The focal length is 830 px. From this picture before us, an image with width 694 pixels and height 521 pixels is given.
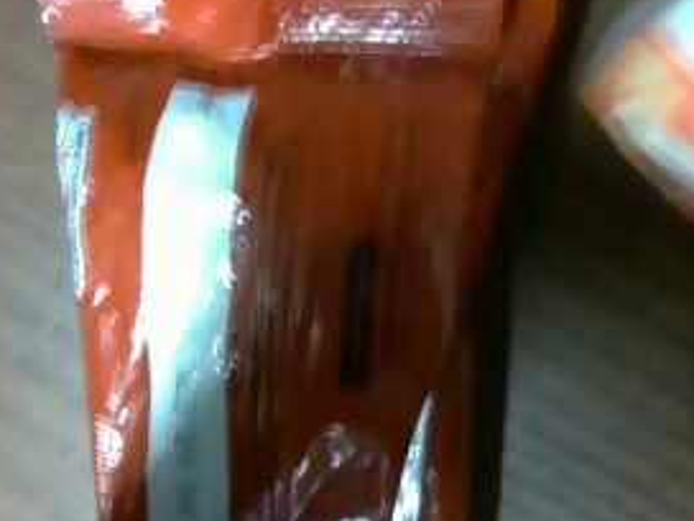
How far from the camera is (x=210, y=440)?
84 mm

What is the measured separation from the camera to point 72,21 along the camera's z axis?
0.274 ft

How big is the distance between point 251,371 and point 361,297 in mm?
13

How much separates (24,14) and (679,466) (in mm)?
88

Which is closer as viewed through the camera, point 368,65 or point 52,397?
point 368,65

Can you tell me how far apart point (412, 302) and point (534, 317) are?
19mm

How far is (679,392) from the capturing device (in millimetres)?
86

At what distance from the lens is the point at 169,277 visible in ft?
0.27

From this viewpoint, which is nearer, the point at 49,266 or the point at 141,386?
the point at 141,386

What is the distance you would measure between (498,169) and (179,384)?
0.04m

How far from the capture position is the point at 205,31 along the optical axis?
0.08m

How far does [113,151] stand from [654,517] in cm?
7.0

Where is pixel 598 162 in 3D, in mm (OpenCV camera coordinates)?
(25, -10, 82)

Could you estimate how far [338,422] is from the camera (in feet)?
0.26

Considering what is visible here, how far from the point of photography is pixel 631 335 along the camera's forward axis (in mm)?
86

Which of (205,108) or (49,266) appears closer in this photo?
(205,108)

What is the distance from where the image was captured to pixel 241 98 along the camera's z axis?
0.08m

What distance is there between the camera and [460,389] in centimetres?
8.0

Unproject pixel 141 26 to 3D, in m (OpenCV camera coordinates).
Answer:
(-0.019, -0.022, 0.082)

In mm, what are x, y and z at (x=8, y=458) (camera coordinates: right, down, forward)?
(-46, 27, 116)
